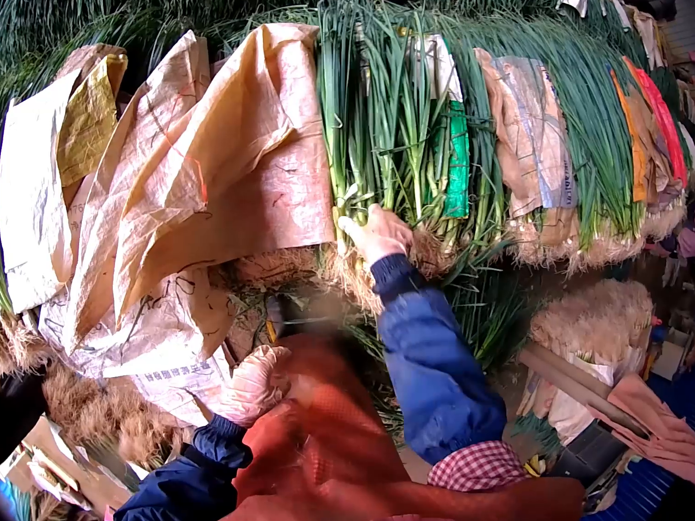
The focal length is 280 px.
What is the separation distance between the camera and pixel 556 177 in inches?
22.68

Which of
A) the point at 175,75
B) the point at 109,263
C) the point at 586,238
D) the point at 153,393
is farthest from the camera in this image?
the point at 153,393

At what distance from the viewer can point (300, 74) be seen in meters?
0.468

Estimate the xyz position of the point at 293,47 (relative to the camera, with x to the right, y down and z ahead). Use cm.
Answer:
(-11.1, -43.1, 44.9)

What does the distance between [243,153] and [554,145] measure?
786mm

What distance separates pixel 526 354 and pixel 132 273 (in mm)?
1799

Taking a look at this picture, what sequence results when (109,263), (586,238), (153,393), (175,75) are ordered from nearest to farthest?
1. (109,263)
2. (175,75)
3. (586,238)
4. (153,393)

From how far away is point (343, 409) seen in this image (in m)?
0.551

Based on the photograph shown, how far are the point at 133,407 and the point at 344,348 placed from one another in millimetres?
1109

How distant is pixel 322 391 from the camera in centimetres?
59.8

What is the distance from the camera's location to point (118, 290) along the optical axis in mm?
273

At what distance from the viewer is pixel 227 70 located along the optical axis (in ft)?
1.278

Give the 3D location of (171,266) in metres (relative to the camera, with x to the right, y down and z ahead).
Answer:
(-0.305, 0.014, 0.423)

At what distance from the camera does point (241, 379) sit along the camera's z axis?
35.4 cm

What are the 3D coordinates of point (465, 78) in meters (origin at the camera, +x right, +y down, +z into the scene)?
(0.288, -0.435, 0.534)

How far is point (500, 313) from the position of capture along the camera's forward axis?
92.6cm

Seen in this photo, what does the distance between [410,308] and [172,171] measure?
0.398m

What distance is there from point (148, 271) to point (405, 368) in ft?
1.299

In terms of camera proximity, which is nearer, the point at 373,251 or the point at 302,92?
the point at 373,251

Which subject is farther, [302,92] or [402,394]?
[302,92]

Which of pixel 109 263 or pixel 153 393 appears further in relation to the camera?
pixel 153 393

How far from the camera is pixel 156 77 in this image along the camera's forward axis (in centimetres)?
35.8

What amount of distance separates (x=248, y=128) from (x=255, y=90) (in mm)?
80
